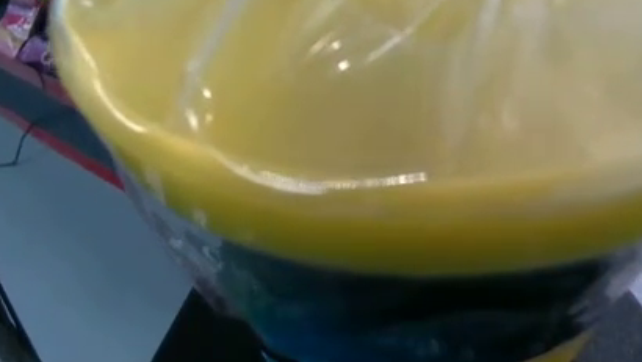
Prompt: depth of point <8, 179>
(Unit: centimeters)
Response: 156.5

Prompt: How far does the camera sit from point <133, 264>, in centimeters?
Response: 135.8

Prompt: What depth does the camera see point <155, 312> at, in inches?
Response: 50.9

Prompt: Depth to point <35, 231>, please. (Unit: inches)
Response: 57.9

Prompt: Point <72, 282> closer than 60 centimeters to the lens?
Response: no

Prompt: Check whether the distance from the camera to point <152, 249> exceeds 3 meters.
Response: no

